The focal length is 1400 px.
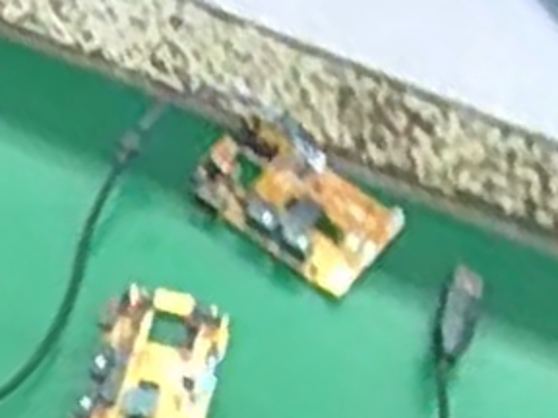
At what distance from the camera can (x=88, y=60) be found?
1.947 ft

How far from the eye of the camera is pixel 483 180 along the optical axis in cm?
57.9

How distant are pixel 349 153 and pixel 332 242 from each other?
0.047 meters

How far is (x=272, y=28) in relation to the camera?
619 mm

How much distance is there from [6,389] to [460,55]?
25.3cm

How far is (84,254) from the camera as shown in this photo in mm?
541

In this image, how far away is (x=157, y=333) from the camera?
1.710 feet

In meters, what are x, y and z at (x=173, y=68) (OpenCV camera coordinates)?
(-0.045, -0.059, 0.594)

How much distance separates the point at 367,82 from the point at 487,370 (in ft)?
0.486

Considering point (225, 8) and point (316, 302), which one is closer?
point (316, 302)

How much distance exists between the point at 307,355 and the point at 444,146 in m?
0.116

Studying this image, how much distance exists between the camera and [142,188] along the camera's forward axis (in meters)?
0.558

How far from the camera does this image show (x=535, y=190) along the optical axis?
58.0 cm

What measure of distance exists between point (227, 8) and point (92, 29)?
0.062 m

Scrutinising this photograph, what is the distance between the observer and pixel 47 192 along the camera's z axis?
55.3 cm

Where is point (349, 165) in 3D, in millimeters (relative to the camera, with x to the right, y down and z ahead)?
(29, -18, 573)

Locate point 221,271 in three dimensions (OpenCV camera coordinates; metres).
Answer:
(-0.022, 0.025, 0.545)

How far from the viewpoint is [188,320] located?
52.1 cm

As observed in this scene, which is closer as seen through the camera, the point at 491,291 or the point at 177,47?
the point at 491,291

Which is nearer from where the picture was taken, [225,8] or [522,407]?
[522,407]
